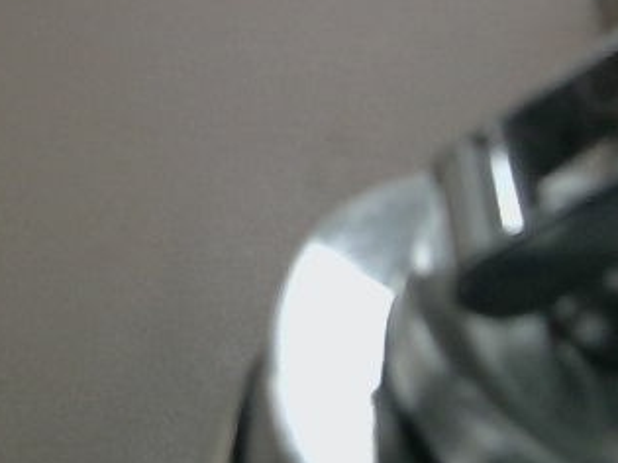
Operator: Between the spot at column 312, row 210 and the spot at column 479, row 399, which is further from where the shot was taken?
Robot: the spot at column 312, row 210
